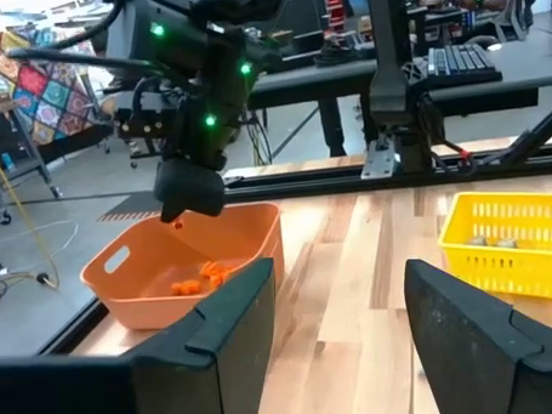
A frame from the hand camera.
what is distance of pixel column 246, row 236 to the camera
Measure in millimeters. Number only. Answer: 497
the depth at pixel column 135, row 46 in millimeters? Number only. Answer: 305
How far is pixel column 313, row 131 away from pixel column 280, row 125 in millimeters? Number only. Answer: 654
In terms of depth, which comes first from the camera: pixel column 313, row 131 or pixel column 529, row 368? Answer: pixel column 529, row 368
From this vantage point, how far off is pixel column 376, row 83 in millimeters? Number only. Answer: 548
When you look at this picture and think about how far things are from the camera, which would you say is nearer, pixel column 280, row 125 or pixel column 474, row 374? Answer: pixel column 474, row 374
